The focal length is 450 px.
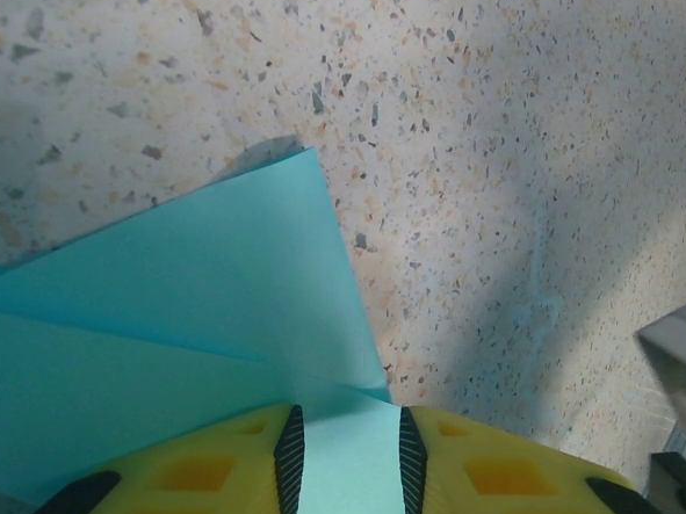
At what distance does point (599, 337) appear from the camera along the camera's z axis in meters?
0.220

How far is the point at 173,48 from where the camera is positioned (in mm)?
71

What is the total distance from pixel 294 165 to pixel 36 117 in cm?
4.2

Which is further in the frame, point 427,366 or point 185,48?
point 427,366

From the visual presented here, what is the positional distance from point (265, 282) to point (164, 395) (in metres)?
0.026

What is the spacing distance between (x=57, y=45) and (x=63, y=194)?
0.020m

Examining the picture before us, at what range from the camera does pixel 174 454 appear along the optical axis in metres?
0.069

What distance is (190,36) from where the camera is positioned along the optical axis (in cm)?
7.3

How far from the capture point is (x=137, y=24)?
6.7cm

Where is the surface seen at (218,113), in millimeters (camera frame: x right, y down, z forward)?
(-21, -25, 77)

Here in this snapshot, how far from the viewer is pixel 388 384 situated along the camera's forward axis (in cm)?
11.7

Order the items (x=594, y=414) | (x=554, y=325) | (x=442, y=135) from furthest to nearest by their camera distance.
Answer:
(x=594, y=414) → (x=554, y=325) → (x=442, y=135)

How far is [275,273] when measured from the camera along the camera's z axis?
0.087 m

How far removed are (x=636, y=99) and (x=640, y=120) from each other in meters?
0.012

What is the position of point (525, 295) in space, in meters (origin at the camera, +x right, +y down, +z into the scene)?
(0.066, 0.014, 0.162)

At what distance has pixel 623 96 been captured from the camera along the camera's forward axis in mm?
200

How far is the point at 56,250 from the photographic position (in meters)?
0.064

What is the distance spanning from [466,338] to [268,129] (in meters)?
0.090

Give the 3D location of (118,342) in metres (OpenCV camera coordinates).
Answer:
(-0.035, 0.013, 0.070)

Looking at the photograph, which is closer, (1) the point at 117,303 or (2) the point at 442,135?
(1) the point at 117,303

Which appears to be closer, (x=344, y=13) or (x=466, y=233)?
(x=344, y=13)

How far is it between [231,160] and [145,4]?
0.026m

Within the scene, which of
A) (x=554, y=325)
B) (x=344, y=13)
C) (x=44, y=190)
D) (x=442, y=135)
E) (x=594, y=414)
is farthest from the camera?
(x=594, y=414)
